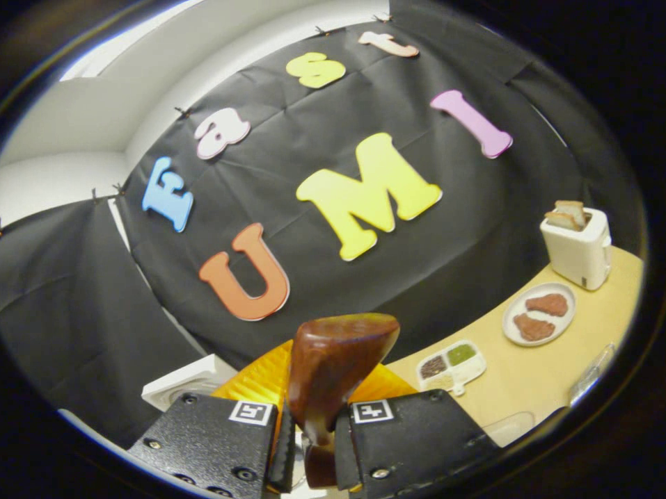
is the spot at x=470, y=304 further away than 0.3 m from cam Yes
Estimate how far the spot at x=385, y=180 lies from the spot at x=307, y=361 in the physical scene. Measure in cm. Straight line: 65.5 cm.
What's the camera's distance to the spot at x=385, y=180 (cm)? Approximately 63.3 cm.
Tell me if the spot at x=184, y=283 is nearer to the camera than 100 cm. Yes
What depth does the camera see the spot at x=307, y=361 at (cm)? About 6.1 cm.
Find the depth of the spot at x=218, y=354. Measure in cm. 64.3 cm.
